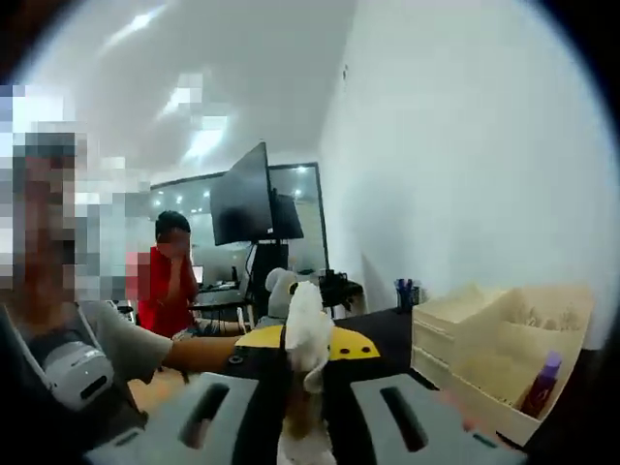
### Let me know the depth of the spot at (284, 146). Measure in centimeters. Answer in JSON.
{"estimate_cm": 238.4}

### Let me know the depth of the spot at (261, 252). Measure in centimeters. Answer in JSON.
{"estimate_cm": 113.7}

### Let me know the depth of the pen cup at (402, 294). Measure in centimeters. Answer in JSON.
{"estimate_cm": 71.2}

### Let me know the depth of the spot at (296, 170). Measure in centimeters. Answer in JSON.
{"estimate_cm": 274.5}

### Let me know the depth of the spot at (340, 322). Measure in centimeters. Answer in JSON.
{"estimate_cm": 72.4}

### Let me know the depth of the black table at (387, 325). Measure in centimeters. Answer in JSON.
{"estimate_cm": 61.2}

